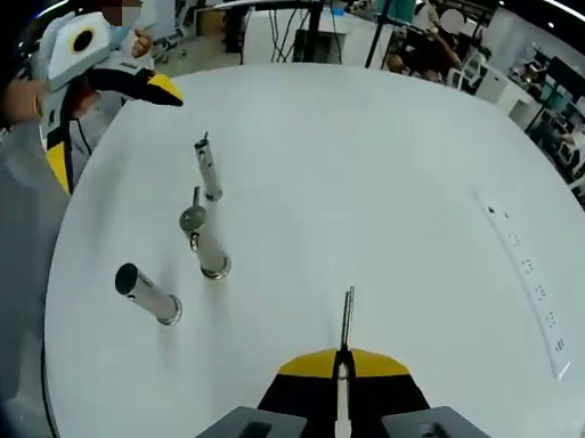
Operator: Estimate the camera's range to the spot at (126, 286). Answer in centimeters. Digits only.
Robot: 11.1
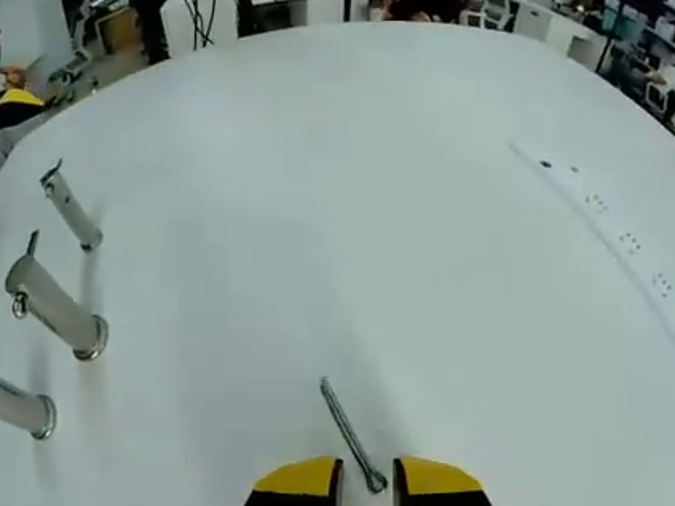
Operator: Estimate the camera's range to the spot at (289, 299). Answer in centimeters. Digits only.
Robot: 16.1
